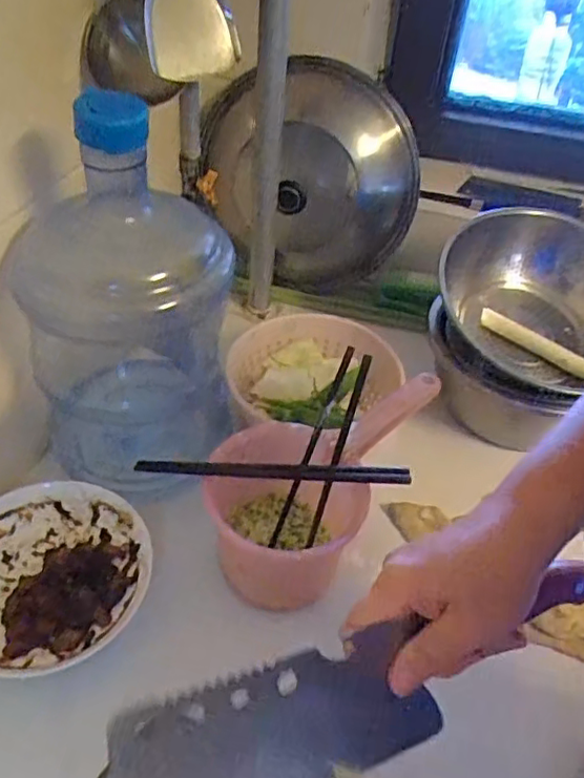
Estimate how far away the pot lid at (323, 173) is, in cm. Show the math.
Endpoints: (313, 55), (313, 292)
Real size ~ 33.1 cm
Size in the image = 292 - 55 = 237 px
Focal length ~ 640 px
Distance = focal length * real size / size in the image = 640 * 33.1 / 237 = 89.4 cm
